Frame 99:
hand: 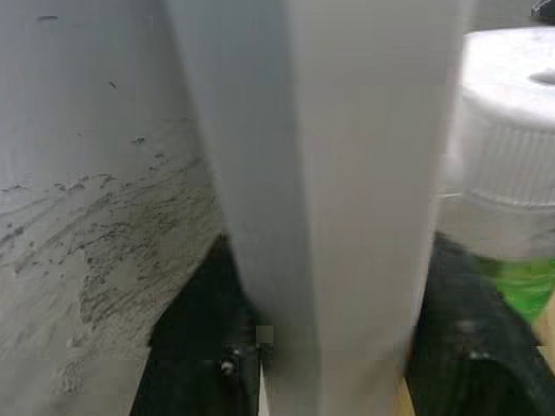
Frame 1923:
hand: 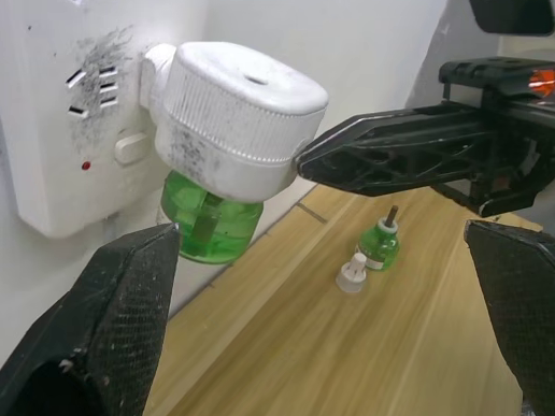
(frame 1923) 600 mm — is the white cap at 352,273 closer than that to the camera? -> Yes
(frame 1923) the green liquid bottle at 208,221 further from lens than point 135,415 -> Yes
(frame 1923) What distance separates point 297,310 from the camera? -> Around 403 mm.
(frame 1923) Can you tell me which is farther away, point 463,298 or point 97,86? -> My answer is point 463,298.
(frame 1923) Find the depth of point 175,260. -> Roughly 98 mm.
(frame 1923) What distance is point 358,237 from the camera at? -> The camera is 495 mm from point 358,237.
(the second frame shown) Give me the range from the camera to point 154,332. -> The depth is 83 mm.
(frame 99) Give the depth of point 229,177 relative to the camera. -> About 56 mm from the camera.
